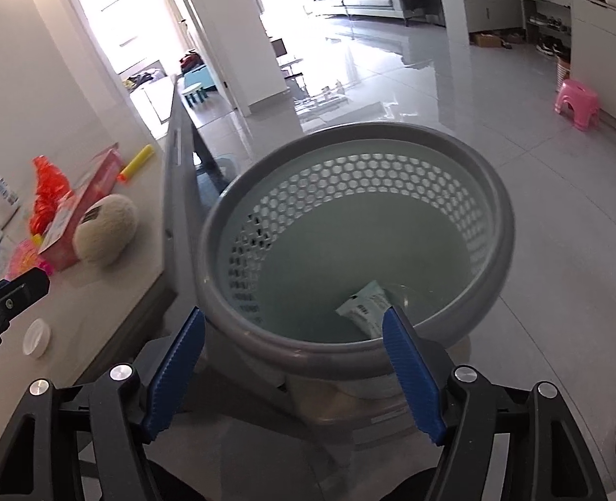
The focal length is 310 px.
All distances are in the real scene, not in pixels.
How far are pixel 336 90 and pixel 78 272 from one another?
2432 millimetres

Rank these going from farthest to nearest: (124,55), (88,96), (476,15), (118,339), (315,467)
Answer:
(124,55)
(476,15)
(88,96)
(315,467)
(118,339)

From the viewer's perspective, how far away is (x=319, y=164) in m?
0.347

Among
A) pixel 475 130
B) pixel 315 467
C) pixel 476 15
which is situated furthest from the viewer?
pixel 476 15

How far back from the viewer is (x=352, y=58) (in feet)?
8.921

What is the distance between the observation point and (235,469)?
28.80 inches

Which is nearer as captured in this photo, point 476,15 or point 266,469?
point 266,469

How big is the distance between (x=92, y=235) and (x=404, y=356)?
0.254 meters

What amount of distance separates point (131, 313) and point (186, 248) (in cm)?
9.8

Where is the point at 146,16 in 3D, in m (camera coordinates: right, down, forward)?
(-2.917, -4.285, 3.758)

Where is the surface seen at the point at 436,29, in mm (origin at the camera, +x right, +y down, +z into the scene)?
(1756, -2891, 2985)

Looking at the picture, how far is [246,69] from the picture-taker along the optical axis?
2.082 metres

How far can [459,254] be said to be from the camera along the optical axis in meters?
0.293

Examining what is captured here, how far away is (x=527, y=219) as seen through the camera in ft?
3.259

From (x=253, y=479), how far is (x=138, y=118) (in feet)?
3.373

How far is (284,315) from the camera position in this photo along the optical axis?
0.363m

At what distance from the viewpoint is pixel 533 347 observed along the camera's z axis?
709mm

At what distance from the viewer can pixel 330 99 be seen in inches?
83.78

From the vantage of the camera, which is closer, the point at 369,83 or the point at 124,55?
the point at 369,83

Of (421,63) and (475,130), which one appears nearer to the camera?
(475,130)

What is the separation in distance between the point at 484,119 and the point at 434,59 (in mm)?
1272

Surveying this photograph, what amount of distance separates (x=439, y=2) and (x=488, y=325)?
4041mm

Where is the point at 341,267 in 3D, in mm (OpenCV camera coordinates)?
(46, 23, 423)
